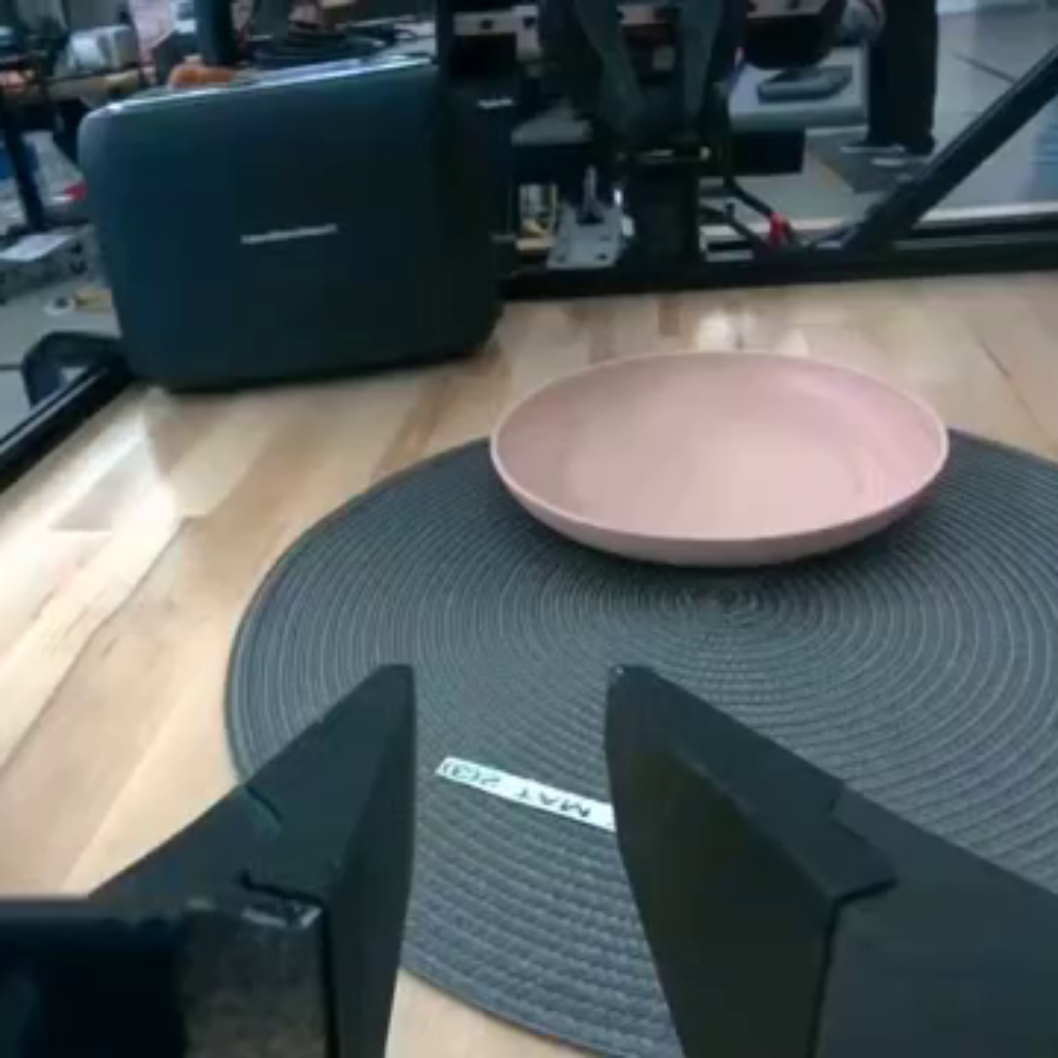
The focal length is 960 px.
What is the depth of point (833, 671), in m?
0.32
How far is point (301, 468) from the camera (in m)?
0.51
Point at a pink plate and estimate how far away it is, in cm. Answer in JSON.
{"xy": [695, 456], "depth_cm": 45.2}
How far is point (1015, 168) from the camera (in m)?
0.72
